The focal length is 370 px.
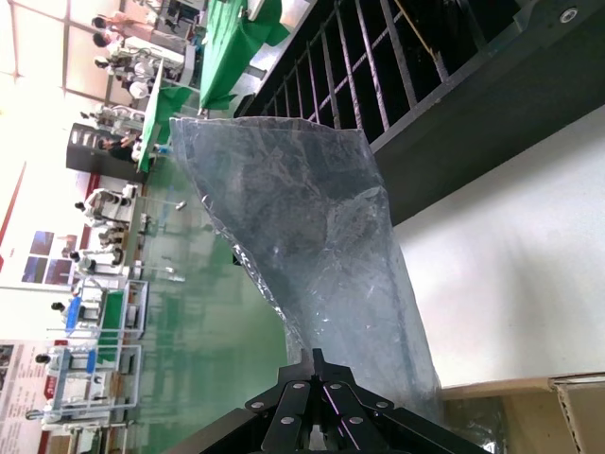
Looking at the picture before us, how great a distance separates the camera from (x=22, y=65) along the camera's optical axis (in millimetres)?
6885

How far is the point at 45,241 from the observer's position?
24.084 ft

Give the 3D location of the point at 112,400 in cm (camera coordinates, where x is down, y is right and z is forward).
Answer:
(292.9, -312.4, 613.4)

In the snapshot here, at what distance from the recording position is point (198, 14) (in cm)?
574.7

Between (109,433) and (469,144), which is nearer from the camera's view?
(469,144)

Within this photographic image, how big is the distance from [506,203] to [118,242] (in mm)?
5048

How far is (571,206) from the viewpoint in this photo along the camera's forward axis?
1.151 feet

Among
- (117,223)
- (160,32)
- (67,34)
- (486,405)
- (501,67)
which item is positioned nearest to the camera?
(501,67)

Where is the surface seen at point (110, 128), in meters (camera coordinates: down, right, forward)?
(-1.707, -3.342, 6.485)

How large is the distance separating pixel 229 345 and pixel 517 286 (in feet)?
10.141

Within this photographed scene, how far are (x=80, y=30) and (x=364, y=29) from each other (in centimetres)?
797.6

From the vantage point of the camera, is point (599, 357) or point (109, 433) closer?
point (599, 357)

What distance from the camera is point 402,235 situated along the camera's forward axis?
52.7 cm

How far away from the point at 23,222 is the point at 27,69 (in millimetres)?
2933

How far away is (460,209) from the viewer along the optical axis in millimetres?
454

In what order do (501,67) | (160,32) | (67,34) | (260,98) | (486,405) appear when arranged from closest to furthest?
(501,67) < (486,405) < (260,98) < (160,32) < (67,34)

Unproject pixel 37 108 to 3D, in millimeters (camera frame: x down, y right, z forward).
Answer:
(-2362, -5311, 7417)

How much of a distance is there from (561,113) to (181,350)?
4.631 metres

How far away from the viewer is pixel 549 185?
371 millimetres

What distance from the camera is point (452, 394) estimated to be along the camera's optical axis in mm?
383

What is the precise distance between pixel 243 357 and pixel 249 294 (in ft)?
1.617

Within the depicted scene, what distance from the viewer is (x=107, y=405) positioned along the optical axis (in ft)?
19.516

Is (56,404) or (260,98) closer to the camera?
(260,98)
